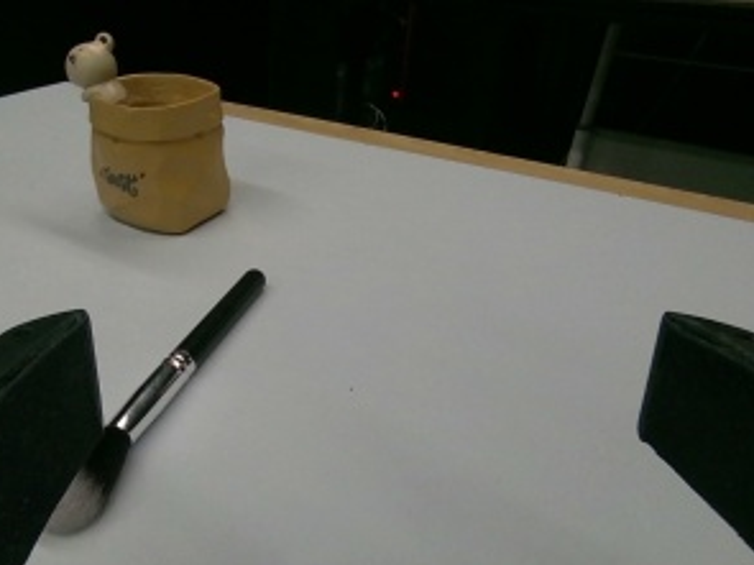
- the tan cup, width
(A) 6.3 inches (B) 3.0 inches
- B
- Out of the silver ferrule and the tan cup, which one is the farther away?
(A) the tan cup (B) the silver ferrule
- A
